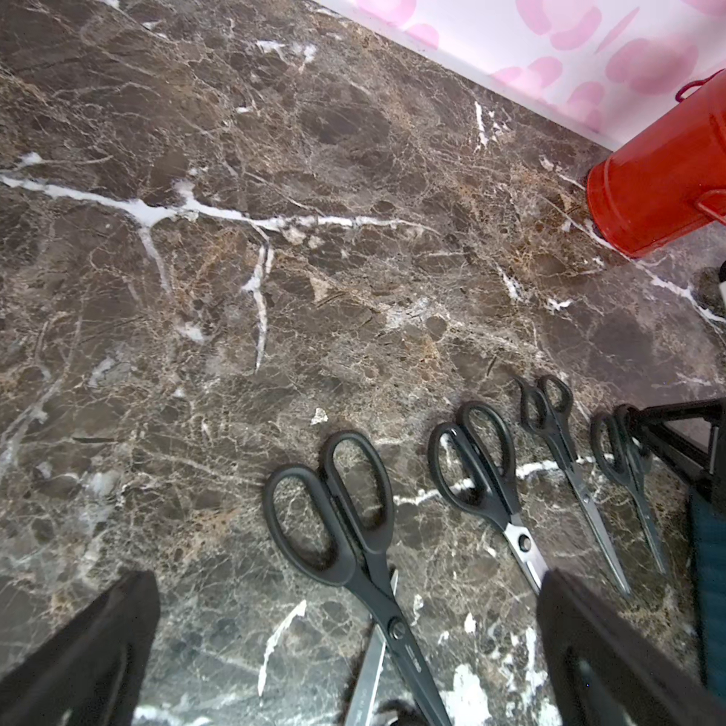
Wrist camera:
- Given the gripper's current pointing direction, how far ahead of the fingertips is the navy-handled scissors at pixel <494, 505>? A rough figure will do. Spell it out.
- thirteen centimetres
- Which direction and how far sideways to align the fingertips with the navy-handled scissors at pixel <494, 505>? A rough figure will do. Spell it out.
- right by nine centimetres
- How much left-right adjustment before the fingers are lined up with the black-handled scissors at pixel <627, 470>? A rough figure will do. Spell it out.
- right by twenty-one centimetres
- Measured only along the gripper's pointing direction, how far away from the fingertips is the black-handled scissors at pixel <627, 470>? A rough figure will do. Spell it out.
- eighteen centimetres
